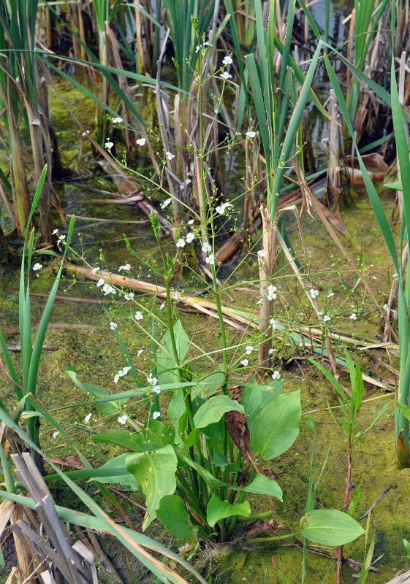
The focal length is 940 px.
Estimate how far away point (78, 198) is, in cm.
249.0
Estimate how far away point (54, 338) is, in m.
1.995
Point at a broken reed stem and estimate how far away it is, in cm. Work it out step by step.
Location: (264, 287)
Endpoints: (264, 367), (267, 209)
Span in pixels = √((267 - 264)² + (367 - 209)²) = 158 px
Real span ≈ 28.9 cm
Distance = focal length · real span / span in pixels = 940 · 28.9 / 158 = 171.9 cm
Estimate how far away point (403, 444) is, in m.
1.617
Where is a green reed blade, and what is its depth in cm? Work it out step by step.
Location: (45, 320)
Endpoints: (28, 392), (73, 215)
Span in pixels = √((73 - 28)² + (392 - 215)²) = 183 px
Real span ≈ 27.8 cm
Distance = focal length · real span / span in pixels = 940 · 27.8 / 183 = 142.8 cm
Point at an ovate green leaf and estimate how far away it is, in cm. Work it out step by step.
Location: (154, 477)
Endpoints: (145, 528), (156, 450)
Span in pixels = √((156 - 145)² + (528 - 450)²) = 79 px
Real span ≈ 11.3 cm
Distance = focal length · real span / span in pixels = 940 · 11.3 / 79 = 134.5 cm
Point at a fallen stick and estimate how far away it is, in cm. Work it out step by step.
Location: (162, 294)
Endpoints: (64, 265), (257, 325)
Span in pixels = √((257 - 64)² + (325 - 265)²) = 202 px
Real span ≈ 43.9 cm
Distance = focal length · real span / span in pixels = 940 · 43.9 / 202 = 204.3 cm
